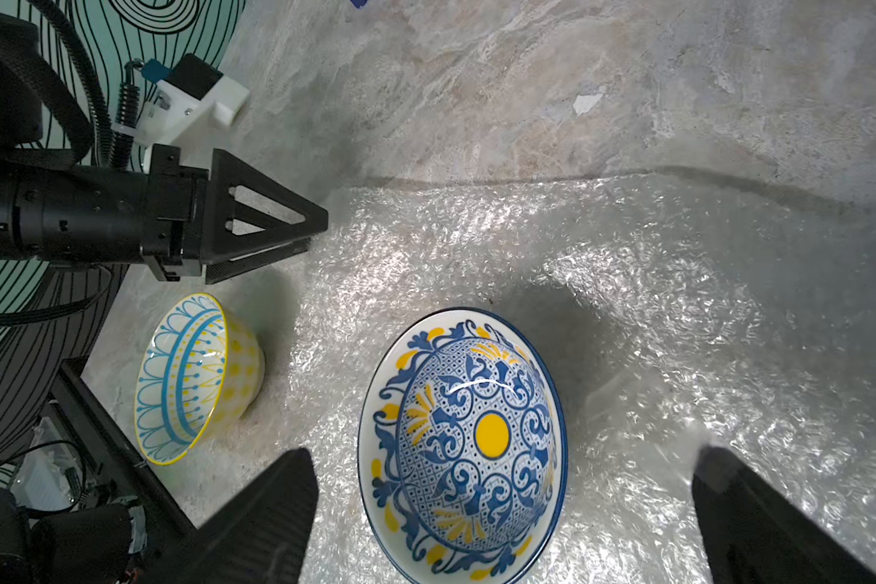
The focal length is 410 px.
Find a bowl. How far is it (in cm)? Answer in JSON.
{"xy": [202, 367], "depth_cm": 36.3}
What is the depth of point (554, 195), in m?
0.28
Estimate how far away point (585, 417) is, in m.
0.23
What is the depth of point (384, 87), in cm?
38.8
